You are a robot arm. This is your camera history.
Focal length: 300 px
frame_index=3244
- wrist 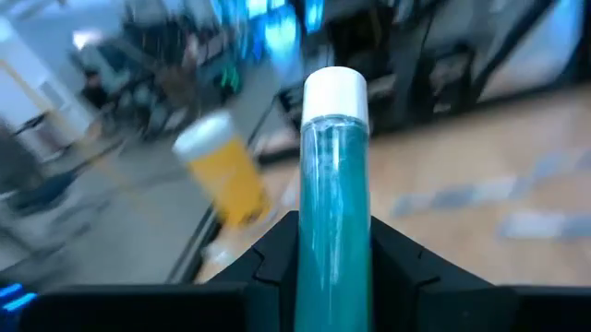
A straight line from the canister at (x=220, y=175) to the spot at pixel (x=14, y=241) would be 333 cm long.
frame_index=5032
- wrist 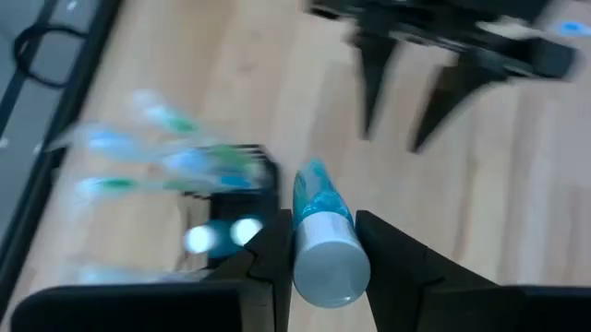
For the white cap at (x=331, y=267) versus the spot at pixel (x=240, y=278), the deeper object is the white cap at (x=331, y=267).
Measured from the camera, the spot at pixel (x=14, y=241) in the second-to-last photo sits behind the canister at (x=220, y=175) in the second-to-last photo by 218 cm.
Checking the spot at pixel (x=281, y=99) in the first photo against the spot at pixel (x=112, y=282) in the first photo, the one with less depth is the spot at pixel (x=281, y=99) in the first photo.
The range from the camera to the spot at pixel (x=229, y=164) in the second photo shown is 26 cm.
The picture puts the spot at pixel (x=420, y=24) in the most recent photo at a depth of 19 cm.
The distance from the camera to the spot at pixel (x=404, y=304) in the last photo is 7 cm.
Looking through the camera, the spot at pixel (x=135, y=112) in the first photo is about 454 cm away.
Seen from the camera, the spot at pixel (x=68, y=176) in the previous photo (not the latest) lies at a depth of 299 cm.
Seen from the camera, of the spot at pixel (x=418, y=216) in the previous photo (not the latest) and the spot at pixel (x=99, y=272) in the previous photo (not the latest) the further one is the spot at pixel (x=99, y=272) in the previous photo (not the latest).
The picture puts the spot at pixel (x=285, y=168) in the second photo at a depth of 36 cm.
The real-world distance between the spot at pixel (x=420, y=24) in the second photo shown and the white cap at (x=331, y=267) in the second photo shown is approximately 18 cm.
